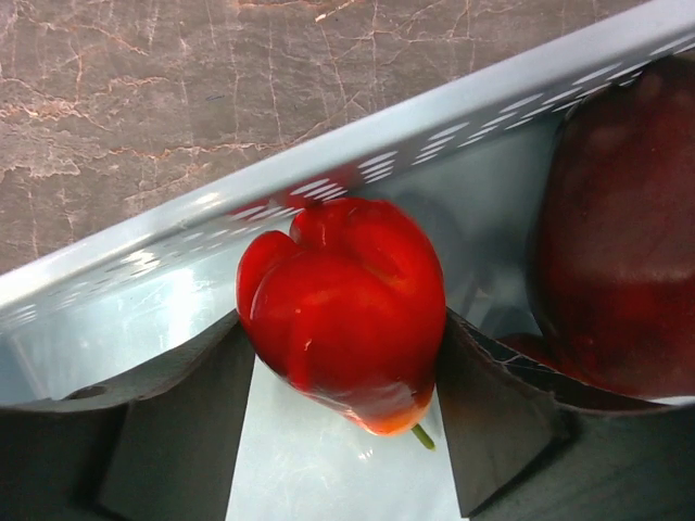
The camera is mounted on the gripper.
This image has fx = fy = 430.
From where this photo was taken, how far away is the glossy red pepper at x=348, y=305? Answer in millimeters. Tell me briefly. Answer: 101 mm or so.
Find the distance between the surface at x=655, y=253 and the glossy red pepper at x=348, y=305. Answer in millimeters. Tell me briefly. Answer: About 68 mm.
Quick one: depth of the surface at x=366, y=391? Answer in millimeters. Tell me briefly. Answer: Depth: 109 mm.
What's the depth of the surface at x=394, y=23 in this frame? Answer in millimeters. Tell me briefly. Answer: Depth: 145 mm.
How much further from the camera does the surface at x=310, y=354 appear to be than the surface at x=573, y=401? Answer in millimeters. Tell me briefly. Answer: 35 mm more distance.
What distance separates the surface at x=661, y=219 from the camera? Answer in millimeters. Tell me briefly. Answer: 90 mm, roughly.
